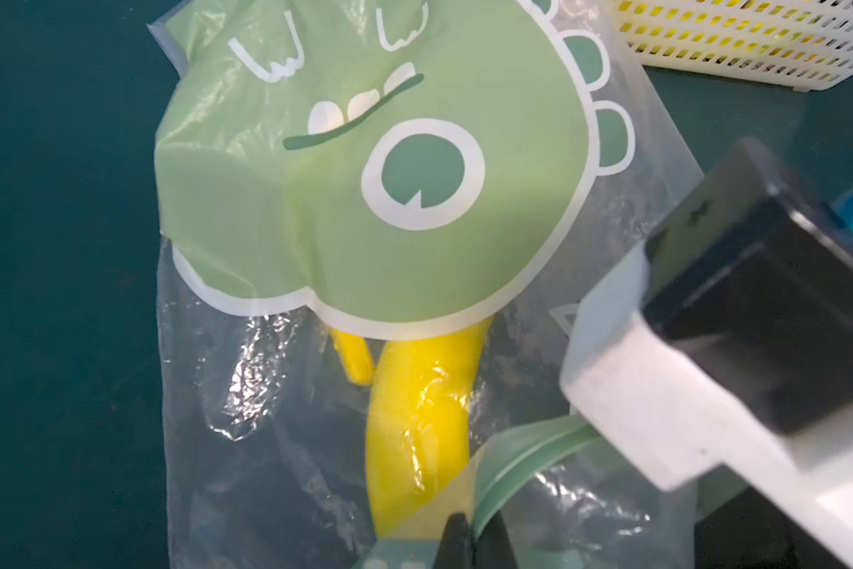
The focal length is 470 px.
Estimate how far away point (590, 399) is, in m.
0.070
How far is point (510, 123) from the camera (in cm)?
16.8
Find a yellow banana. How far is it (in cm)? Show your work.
Location: (415, 413)
Edge pixels: (368, 414), (469, 431)
Span in the image = sqrt((469 - 368)**2 + (431 - 414)**2) = 102 px
Real span ~ 3.0 cm
Distance = focal length * real span / span in the image = 470 * 3.0 / 102 = 13.8 cm
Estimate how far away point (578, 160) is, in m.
0.167
